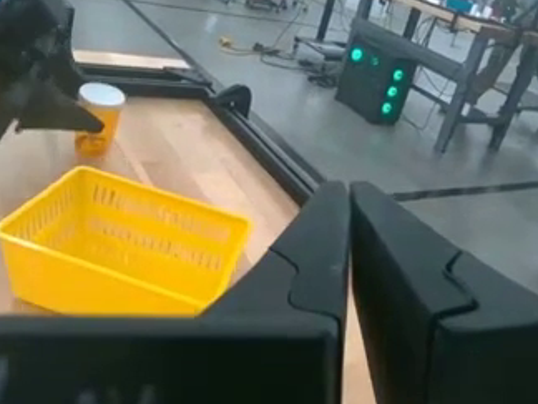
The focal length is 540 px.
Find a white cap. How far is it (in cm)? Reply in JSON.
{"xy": [100, 93], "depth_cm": 57.1}
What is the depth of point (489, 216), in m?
2.818
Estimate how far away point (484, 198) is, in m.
3.040
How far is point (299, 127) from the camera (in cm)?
328.2
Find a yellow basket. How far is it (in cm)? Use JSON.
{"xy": [118, 248], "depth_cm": 43.8}
